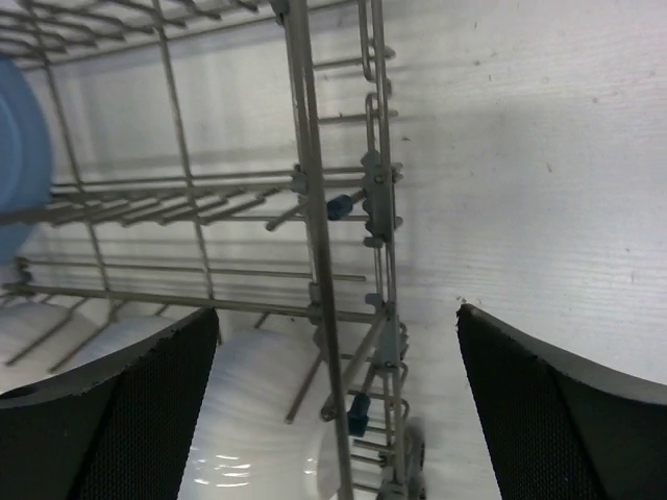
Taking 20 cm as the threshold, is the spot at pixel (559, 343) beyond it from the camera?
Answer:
yes
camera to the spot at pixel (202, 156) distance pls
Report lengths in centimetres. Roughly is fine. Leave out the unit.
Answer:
31
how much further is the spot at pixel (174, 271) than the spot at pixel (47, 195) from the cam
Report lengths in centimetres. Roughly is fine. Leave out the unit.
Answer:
5
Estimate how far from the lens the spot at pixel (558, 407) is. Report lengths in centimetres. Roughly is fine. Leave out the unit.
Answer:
8
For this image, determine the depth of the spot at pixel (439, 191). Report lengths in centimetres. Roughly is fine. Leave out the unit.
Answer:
26
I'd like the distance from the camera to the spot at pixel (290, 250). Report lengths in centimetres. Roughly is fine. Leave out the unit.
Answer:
31
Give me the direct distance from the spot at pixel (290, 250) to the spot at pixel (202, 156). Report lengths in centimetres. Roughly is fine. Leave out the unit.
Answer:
10
